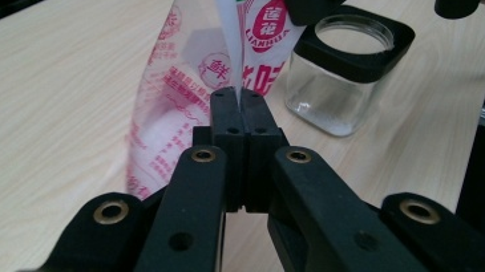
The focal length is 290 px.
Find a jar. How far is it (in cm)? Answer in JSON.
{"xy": [338, 77], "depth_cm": 21.6}
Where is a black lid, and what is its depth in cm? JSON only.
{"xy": [363, 68], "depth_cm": 19.5}
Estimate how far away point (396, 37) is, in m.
0.215
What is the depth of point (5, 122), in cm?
29.4
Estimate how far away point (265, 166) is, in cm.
8.4
